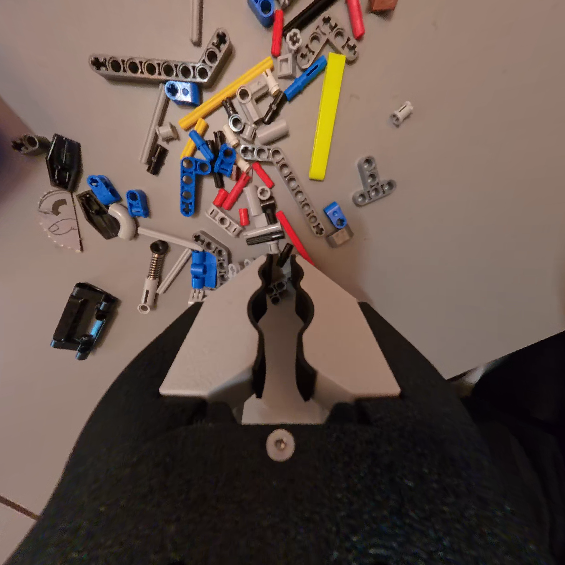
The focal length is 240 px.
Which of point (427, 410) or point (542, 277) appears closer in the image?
point (427, 410)

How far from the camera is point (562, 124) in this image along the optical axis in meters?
0.131

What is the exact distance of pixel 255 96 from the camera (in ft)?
0.388

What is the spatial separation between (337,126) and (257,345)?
0.123 meters

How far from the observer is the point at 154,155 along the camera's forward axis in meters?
0.128

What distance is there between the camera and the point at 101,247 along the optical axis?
15.1 centimetres

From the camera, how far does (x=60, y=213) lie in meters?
0.142

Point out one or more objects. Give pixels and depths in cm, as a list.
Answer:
- long yellow beam (327, 116): 12.1 cm
- small dark grey connector (277, 290): 15.8 cm
- black pin (285, 252): 14.9 cm

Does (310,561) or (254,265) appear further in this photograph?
(254,265)

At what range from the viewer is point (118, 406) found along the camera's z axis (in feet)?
0.198

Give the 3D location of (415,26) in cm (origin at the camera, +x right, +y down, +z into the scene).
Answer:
(6.4, -12.3, 11.4)

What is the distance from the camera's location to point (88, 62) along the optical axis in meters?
0.116

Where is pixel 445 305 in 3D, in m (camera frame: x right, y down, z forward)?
(0.119, 0.017, 0.173)

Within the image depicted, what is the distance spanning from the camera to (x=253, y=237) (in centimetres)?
14.6

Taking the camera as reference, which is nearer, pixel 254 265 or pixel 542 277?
pixel 254 265

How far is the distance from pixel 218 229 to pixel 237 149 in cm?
4.6

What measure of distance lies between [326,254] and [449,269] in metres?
0.086
